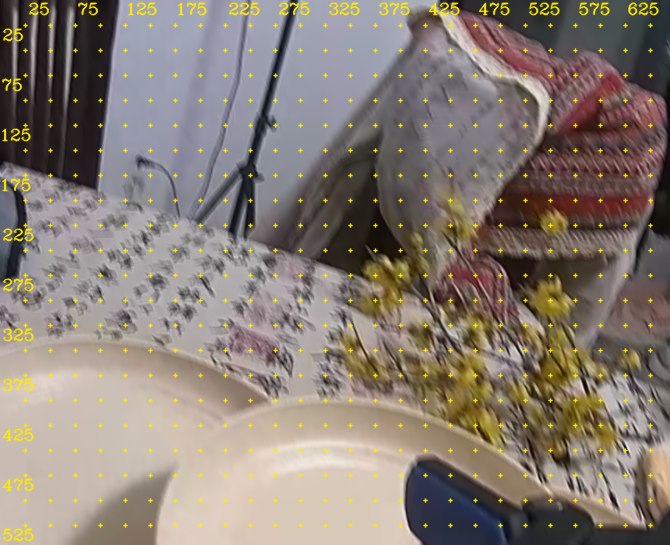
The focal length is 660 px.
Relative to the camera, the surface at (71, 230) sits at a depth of 51.3 centimetres.
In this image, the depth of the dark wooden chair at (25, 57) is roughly 77.9 centimetres.
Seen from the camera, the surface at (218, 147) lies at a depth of 178.3 centimetres.
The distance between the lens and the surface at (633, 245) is 116.2 centimetres.
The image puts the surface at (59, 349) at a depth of 33.4 centimetres.
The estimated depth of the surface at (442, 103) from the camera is 97.0 centimetres.
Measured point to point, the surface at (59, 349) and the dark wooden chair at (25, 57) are 61.2 centimetres apart.
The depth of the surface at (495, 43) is 108.4 centimetres.
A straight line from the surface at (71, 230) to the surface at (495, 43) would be 84.2 centimetres long.
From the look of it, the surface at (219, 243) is 58.9 centimetres from the camera.
